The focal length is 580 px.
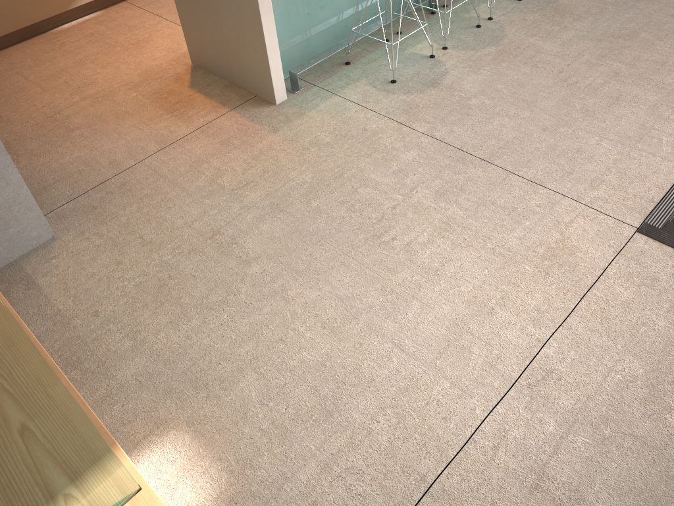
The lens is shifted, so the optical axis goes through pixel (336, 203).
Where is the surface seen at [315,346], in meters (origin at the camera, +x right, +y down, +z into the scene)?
(-0.07, 0.49, 1.99)

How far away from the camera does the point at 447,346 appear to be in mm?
1942

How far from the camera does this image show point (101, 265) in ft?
7.73

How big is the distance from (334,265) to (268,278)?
0.85 feet

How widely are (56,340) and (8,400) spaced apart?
1.09 m

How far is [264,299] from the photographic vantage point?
2.16 metres

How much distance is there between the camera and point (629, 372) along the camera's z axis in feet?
5.96

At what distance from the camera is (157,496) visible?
4.87 ft

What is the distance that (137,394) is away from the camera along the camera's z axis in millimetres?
1904

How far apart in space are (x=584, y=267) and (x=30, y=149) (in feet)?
8.89

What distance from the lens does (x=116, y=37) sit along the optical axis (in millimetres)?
3960

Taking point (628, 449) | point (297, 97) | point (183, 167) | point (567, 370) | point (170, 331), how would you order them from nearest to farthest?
point (628, 449), point (567, 370), point (170, 331), point (183, 167), point (297, 97)

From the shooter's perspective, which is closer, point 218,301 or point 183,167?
point 218,301

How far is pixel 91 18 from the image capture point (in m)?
4.25

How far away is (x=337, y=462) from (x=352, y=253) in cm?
82

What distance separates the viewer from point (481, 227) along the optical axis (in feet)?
7.67

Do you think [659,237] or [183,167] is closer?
[659,237]

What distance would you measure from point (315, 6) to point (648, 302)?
2.27 metres

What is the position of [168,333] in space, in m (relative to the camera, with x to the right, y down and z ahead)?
(-0.60, 0.46, 2.08)

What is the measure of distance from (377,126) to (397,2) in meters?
1.28

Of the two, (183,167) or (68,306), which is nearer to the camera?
(68,306)

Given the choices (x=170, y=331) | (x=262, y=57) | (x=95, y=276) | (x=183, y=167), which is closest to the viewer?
(x=170, y=331)

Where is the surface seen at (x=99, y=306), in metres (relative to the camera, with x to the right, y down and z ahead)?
(-0.90, 0.39, 2.20)
